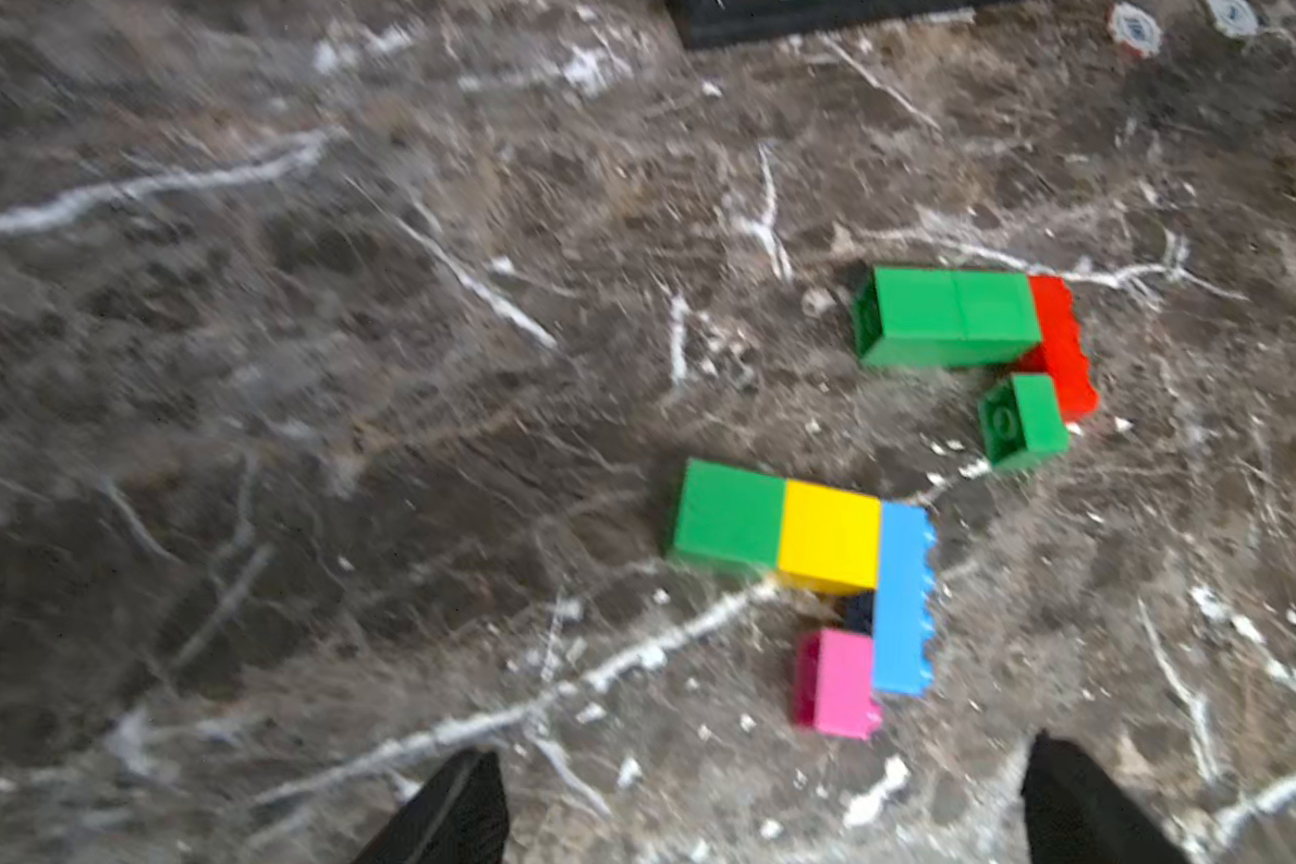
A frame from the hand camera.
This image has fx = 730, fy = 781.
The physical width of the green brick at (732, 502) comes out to 4 centimetres.
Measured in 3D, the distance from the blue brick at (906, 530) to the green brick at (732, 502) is 7 centimetres.
